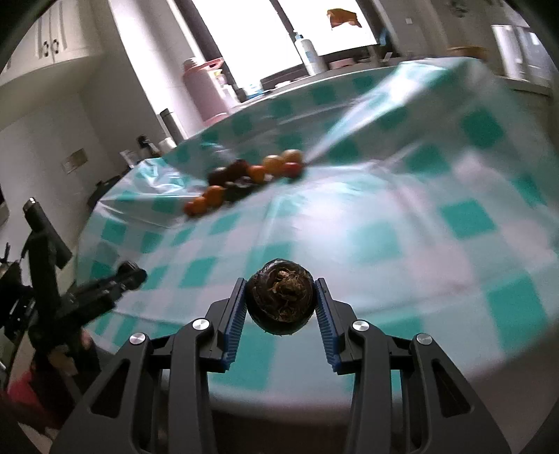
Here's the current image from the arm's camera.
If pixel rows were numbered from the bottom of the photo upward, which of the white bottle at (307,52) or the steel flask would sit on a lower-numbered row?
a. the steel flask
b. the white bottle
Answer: a
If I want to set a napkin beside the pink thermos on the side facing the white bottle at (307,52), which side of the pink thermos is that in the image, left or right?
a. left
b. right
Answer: b
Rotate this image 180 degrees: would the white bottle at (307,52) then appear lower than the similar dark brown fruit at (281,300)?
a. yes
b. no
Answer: a
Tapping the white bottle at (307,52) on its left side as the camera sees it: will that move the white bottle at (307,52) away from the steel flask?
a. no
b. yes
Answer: b
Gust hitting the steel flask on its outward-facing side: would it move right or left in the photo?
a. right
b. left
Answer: a
